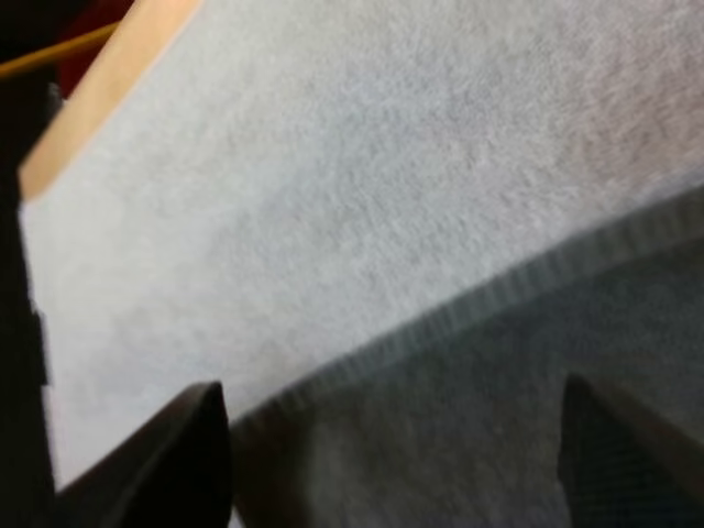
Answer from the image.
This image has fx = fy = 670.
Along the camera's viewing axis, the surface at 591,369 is 0.234 metres out.
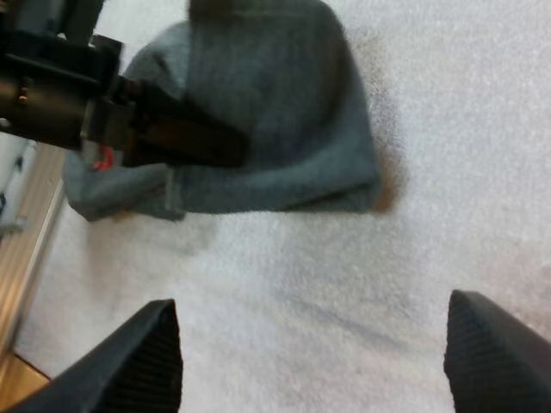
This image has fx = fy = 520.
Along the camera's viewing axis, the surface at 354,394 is 0.382 metres out.
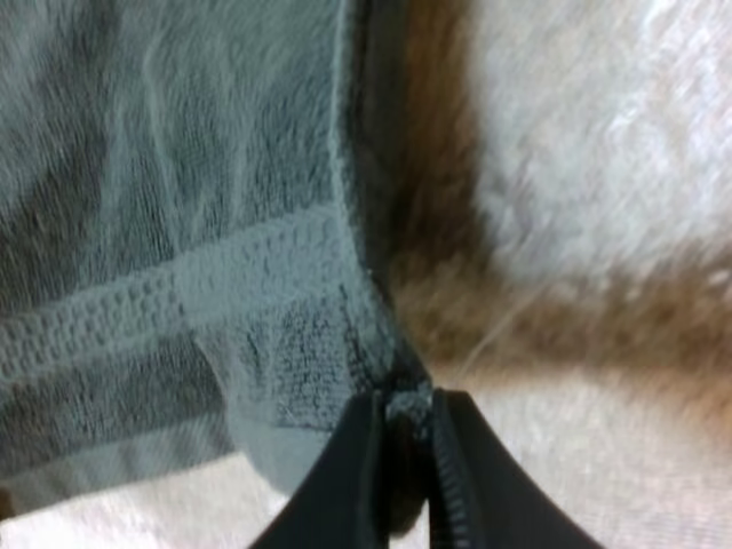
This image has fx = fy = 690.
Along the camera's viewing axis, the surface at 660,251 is 0.153 metres out.
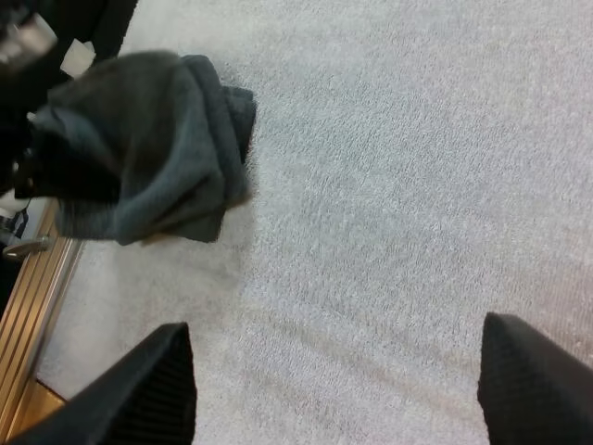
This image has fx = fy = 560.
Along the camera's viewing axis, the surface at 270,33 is 0.555 metres out.
